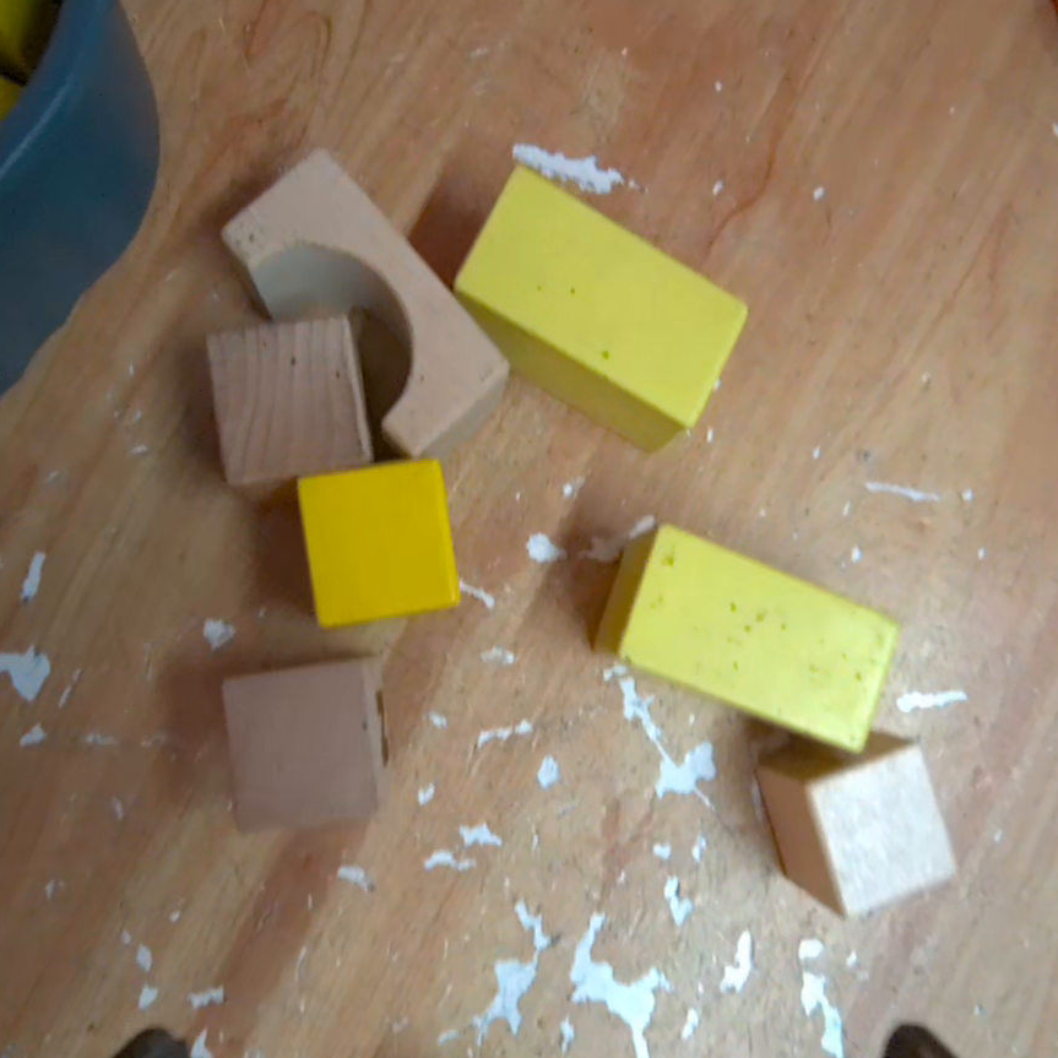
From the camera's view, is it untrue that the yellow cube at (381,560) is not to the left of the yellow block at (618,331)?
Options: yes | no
yes
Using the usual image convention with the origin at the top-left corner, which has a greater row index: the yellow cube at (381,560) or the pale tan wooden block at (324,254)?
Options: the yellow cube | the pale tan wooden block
the yellow cube
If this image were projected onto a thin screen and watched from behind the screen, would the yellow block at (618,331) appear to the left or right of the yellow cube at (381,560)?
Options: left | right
left
